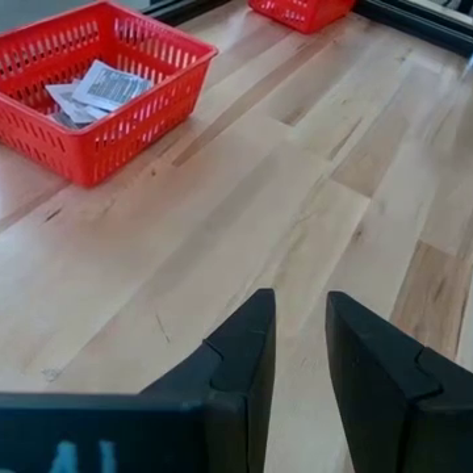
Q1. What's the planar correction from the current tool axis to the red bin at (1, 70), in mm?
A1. 196 millimetres to the left, then 67 millimetres up

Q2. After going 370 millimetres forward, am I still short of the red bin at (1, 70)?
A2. nope

